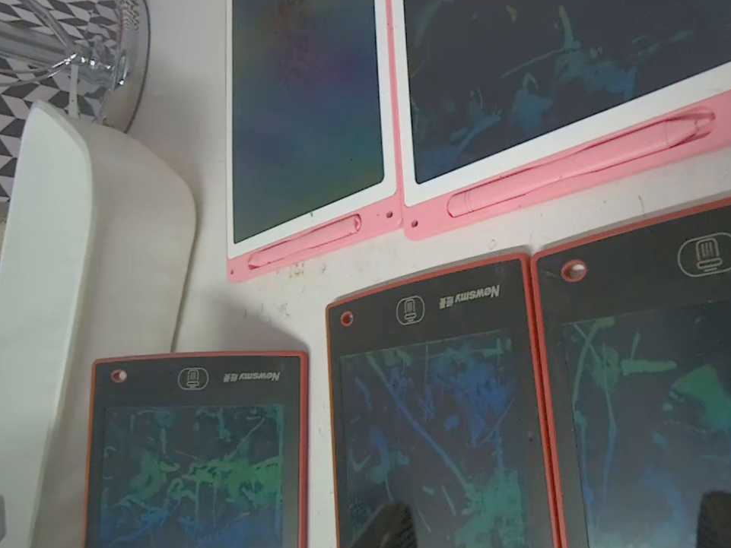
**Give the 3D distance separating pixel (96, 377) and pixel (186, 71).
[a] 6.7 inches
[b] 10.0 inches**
[b]

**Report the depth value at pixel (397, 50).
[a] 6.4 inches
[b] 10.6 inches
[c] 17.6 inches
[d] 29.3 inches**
[b]

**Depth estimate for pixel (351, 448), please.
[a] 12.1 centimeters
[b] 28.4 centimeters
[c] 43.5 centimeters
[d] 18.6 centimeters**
[b]

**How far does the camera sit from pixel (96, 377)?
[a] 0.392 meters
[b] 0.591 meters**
[a]

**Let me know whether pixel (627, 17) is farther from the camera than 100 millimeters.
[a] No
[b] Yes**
[b]

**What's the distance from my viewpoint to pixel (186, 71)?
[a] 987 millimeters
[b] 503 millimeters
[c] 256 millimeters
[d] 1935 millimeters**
[b]

